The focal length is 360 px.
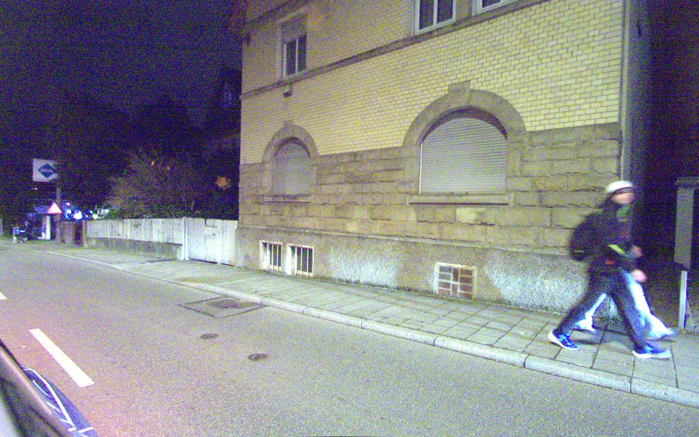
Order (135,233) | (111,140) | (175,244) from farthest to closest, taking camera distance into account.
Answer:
(111,140) → (135,233) → (175,244)

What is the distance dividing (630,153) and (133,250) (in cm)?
1768

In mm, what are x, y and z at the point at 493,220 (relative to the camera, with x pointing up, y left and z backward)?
(-60, -2463, -6003)

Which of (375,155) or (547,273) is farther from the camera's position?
(375,155)

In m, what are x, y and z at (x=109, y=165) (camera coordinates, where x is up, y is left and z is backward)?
(4.08, 19.19, -29.65)

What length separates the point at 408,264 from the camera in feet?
23.1

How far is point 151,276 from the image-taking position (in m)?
9.98

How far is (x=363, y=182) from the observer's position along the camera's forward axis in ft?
25.7

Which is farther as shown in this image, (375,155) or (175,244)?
(175,244)

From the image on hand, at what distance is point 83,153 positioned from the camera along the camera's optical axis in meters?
27.5

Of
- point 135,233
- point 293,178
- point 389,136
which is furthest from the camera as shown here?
point 135,233

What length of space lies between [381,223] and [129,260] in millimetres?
10976

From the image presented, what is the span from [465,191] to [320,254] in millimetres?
3649

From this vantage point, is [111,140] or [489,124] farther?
[111,140]

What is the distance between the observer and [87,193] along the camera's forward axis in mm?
29574

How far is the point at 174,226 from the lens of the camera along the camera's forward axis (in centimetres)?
1371

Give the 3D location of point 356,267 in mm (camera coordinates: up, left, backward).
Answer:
(-1045, -267, -7838)

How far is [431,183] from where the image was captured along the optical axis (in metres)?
6.98

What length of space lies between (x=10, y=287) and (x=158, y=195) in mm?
8909

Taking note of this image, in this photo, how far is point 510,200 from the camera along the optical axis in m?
5.81

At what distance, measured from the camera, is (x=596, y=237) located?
3.63 metres

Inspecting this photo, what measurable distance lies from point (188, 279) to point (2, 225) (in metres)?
47.2

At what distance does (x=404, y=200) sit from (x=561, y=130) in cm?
287
